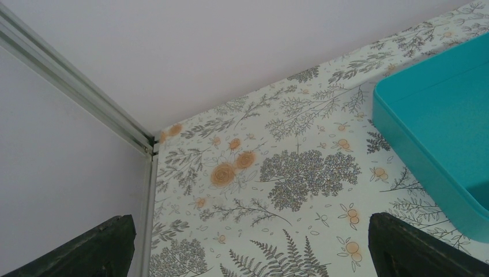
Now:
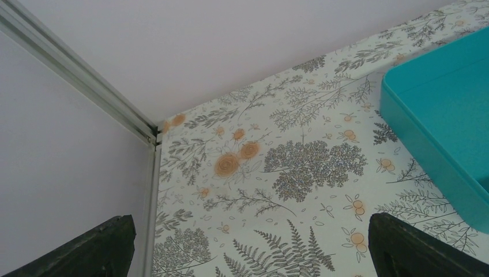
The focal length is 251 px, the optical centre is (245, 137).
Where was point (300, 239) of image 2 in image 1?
[295, 249]
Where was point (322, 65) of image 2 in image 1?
[315, 75]
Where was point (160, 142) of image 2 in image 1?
[156, 152]
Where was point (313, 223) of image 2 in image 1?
[308, 232]
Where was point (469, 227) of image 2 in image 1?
[461, 235]
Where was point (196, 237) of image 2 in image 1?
[192, 248]
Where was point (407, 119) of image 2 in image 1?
[399, 129]
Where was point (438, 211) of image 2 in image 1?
[431, 219]
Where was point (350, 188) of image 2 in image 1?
[345, 197]
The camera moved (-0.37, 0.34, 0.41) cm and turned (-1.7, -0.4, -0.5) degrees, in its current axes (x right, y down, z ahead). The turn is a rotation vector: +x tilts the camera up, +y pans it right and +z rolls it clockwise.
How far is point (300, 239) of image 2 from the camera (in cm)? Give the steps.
Same point in image 1: (295, 249)
Lens distortion: small
Corrected for the turn = (295, 249) rotated by (1.7, 0.4, 0.5) degrees = (295, 241)
Parallax in x = 295 - 300 = -5 px, too small to triangulate
Depth by eye ≈ 28.0 cm
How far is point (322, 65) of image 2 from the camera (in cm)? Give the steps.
Same point in image 1: (315, 75)
Lens distortion: small
Corrected for the turn = (315, 75) rotated by (1.7, 0.4, 0.5) degrees = (318, 68)
Parallax in x = 318 - 322 = -4 px, too small to triangulate
Depth by eye ≈ 41.5 cm
